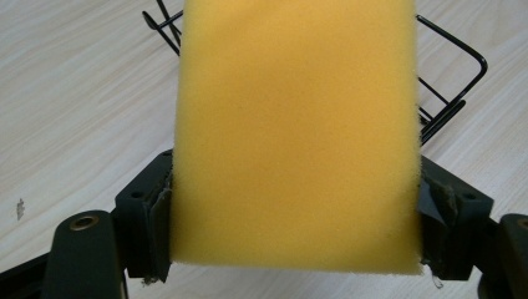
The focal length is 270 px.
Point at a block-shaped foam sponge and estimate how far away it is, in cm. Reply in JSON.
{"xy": [293, 133], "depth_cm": 7.5}
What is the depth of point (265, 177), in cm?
7.5
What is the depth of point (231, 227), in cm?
7.5
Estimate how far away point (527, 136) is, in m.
0.213
